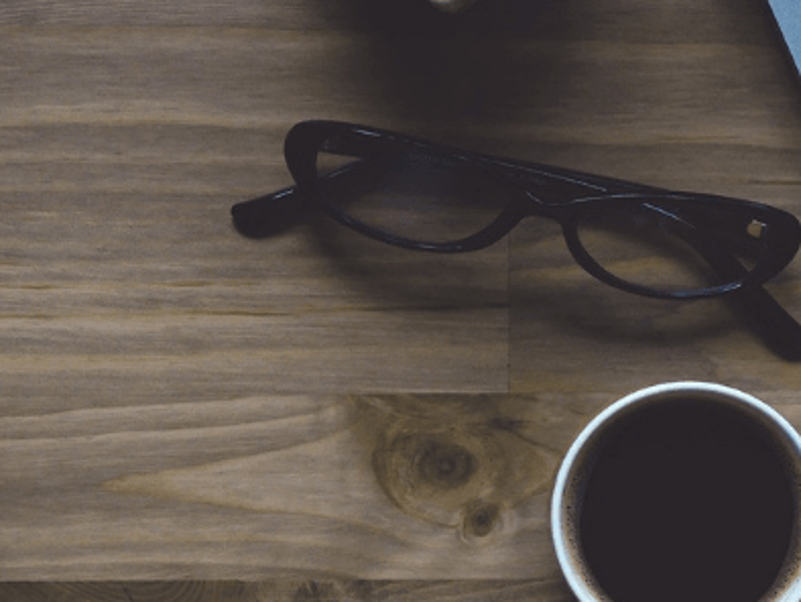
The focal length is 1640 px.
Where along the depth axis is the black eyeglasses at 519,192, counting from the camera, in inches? Somewhere near 17.5 in.
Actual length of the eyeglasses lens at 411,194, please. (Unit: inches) Probably 2.1 in.
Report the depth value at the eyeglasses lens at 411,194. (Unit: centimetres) It's 46.9 cm away.
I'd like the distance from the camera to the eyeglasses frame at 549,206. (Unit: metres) 0.444 m from the camera.
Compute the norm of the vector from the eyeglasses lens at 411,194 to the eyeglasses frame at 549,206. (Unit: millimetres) approx 42 mm
